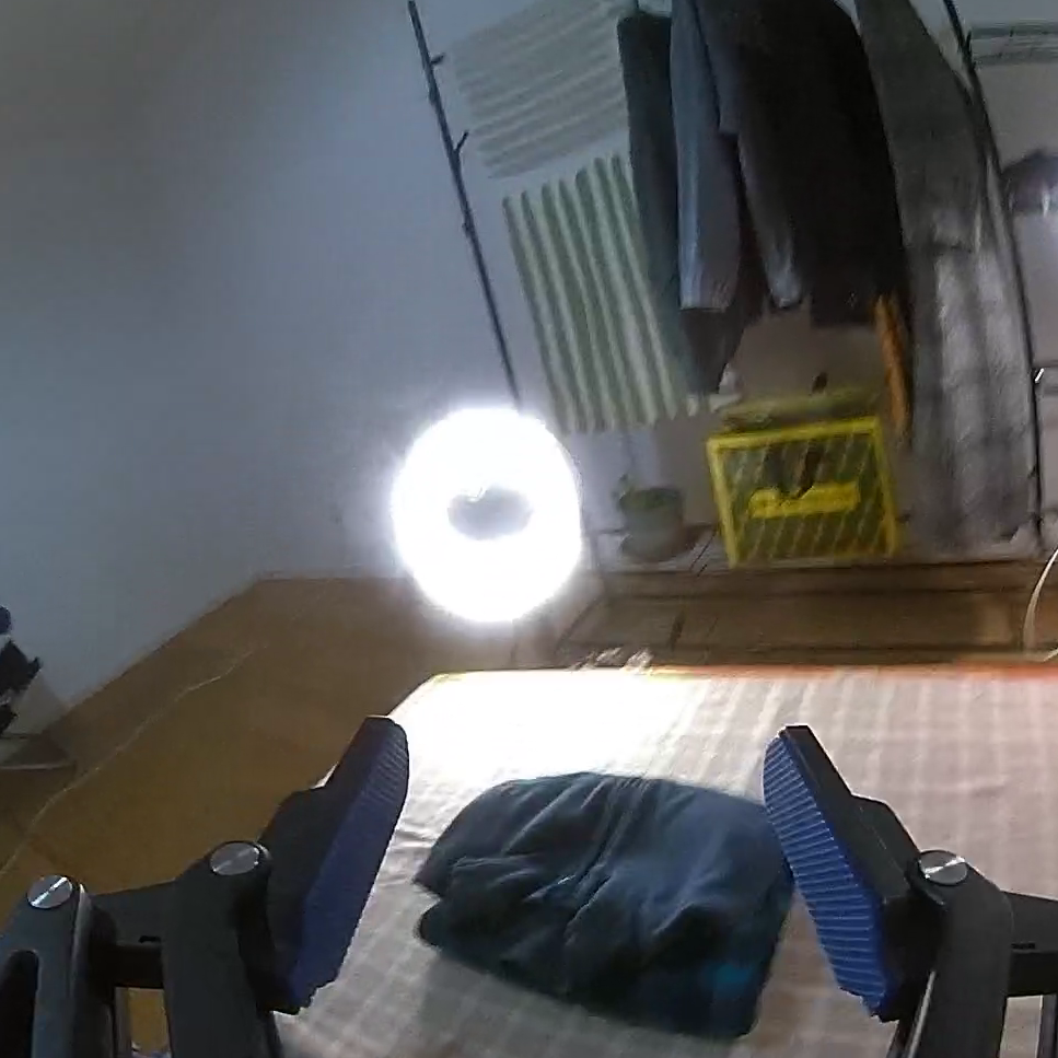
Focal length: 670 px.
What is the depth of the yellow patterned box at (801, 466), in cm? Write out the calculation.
Actual size ≈ 33.1 cm
Edges: (794, 394), (811, 561)
Size in the image = √((811 - 794)² + (561 - 394)²) = 168 px
Distance = focal length · actual size / size in the image = 670 · 33.1 / 168 = 132.0 cm
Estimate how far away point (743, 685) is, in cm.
83.7
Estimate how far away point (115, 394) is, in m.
2.214
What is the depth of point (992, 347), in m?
0.890
